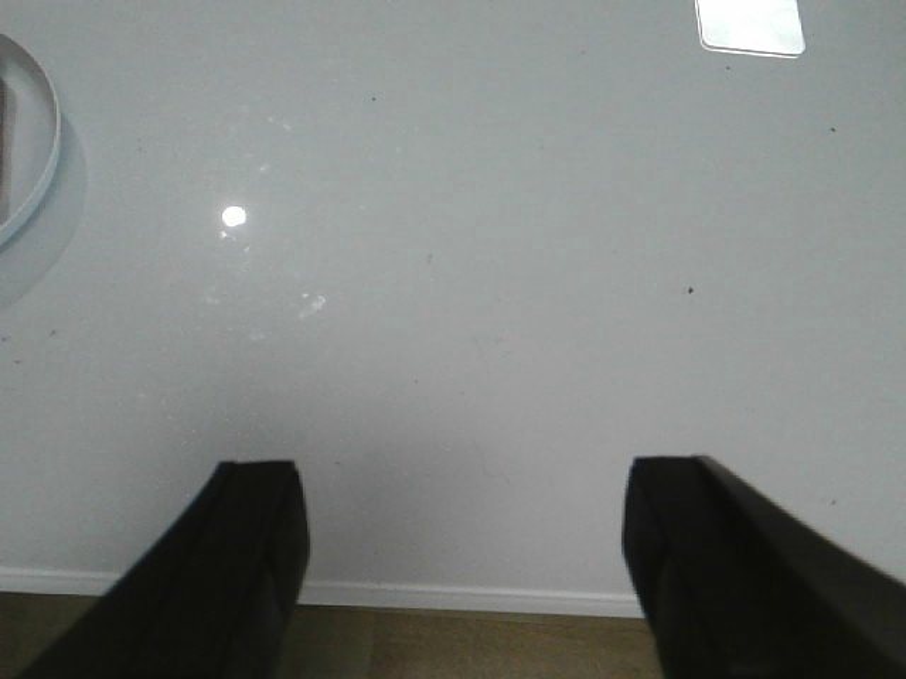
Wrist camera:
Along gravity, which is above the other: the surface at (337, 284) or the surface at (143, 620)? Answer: The surface at (143, 620).
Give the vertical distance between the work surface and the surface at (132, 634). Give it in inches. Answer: ~10.4 inches.
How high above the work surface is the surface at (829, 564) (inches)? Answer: ~10.5 inches.
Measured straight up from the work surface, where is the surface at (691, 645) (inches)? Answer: ~10.2 inches.
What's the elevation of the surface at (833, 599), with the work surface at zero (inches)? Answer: ~10.7 inches.
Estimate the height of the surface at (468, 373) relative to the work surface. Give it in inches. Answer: ~0.0 inches.
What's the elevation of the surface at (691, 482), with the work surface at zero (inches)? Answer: ~9.8 inches.
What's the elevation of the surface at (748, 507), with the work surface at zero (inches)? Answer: ~10.1 inches.
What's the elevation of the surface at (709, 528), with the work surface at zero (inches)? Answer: ~10.0 inches.
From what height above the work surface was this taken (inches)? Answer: ~13.7 inches.
